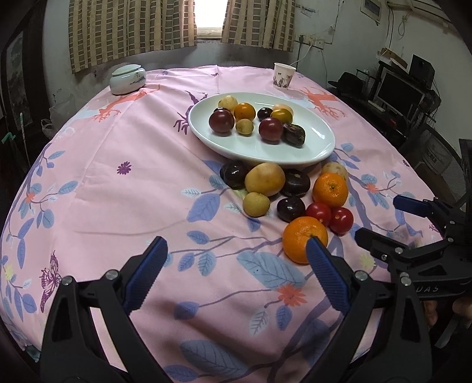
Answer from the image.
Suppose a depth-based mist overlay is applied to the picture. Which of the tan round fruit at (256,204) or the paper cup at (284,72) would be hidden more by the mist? the paper cup
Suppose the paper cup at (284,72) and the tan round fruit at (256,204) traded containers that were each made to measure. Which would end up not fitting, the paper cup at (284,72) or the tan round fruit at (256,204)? the paper cup
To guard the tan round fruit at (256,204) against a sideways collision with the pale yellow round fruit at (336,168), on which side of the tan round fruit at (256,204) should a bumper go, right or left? right
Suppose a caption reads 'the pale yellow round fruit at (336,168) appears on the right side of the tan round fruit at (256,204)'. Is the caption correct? yes
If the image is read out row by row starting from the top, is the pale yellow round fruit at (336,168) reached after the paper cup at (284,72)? yes
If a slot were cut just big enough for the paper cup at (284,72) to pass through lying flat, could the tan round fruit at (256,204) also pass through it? yes
